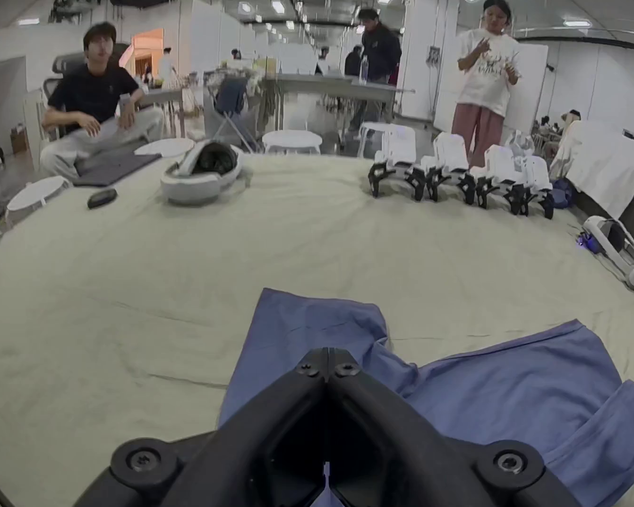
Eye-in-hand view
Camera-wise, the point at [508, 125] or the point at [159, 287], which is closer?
the point at [159, 287]
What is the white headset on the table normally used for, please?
Viewing virtual reality
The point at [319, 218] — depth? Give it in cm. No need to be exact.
55 cm
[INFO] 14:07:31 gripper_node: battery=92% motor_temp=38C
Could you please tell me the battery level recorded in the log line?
The battery level recorded is 92%.
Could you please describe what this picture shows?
A black gripper is held over a blue cloth on a light-coloured covered table, with a white headset and a row of white and black devices on the table and several people in the large room behind it.
